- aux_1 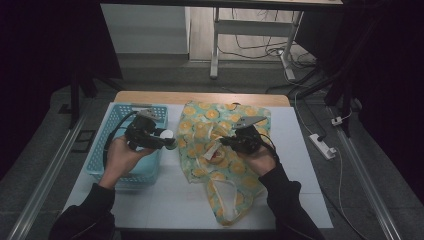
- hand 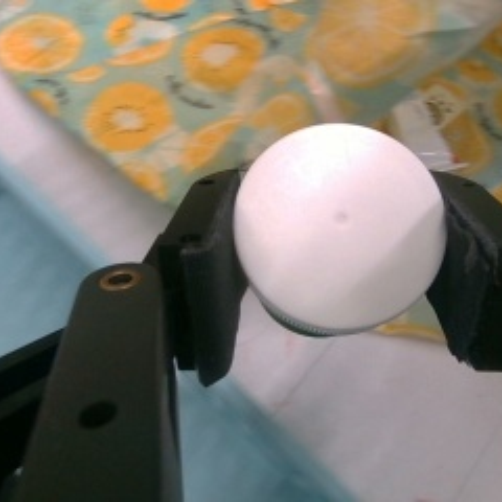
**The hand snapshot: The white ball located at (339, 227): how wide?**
3.8 cm

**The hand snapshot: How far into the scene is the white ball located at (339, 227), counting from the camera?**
7.7 cm

